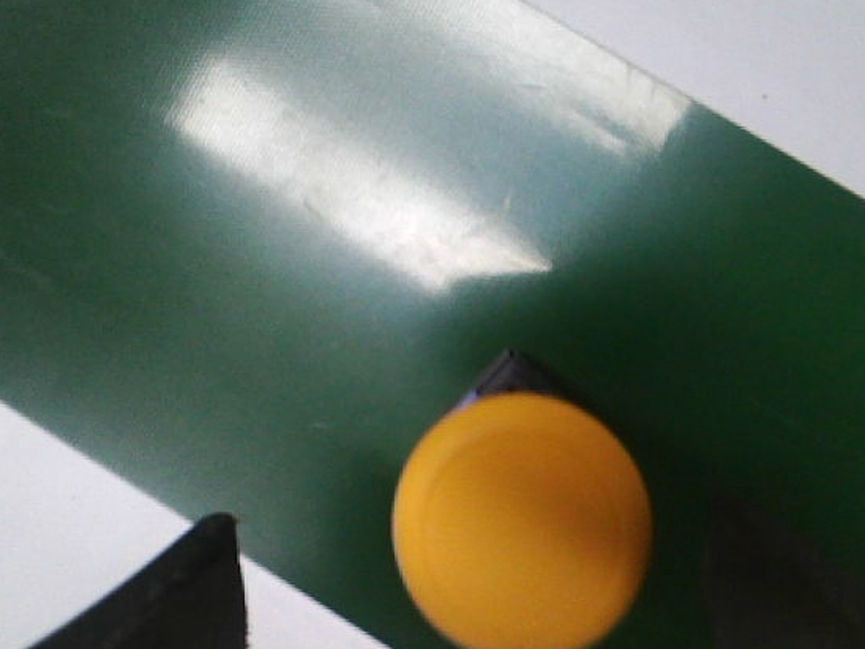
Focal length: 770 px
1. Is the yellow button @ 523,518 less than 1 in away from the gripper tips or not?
yes
